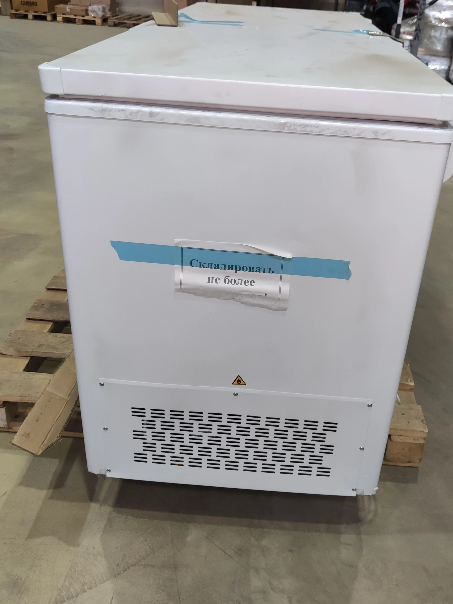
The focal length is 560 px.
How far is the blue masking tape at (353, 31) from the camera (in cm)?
151.6
